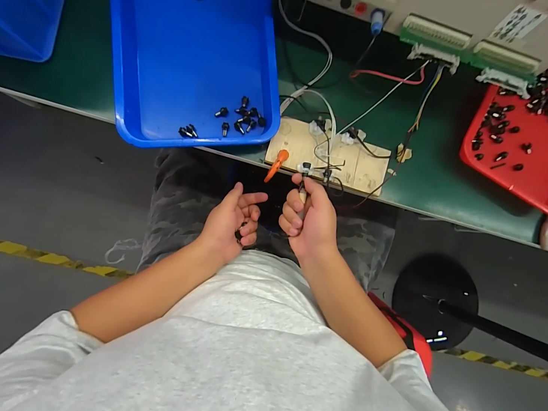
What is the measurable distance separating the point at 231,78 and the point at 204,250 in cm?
32.1

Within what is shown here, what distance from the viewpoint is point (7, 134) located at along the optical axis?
1043 mm

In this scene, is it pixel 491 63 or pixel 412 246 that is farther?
pixel 412 246

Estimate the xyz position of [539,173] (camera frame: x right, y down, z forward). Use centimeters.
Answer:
(48.5, -5.8, 45.4)

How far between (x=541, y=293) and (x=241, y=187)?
129.9cm

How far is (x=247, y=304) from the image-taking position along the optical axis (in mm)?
342

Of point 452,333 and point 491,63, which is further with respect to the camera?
point 452,333

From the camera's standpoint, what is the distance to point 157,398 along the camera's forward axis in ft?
0.707

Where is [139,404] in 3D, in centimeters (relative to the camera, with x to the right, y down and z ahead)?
(-11.2, 16.6, 20.7)

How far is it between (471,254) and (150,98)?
153.2cm

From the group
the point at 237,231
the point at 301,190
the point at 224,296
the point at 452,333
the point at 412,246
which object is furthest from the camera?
the point at 452,333

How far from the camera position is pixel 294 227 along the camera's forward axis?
0.386m

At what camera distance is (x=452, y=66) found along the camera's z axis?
32.6 cm

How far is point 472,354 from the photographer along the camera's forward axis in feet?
4.290

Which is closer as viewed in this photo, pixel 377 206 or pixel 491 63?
pixel 491 63

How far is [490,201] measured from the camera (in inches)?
18.76

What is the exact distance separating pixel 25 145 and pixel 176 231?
3.457 feet

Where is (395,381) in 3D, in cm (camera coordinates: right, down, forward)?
(15.3, 22.1, 31.3)

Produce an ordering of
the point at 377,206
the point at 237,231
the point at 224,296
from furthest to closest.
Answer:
1. the point at 377,206
2. the point at 237,231
3. the point at 224,296

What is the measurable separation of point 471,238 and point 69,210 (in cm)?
189.0

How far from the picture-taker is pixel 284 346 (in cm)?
27.7

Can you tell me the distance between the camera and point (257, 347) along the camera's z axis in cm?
26.2

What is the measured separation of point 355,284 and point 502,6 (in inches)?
15.44
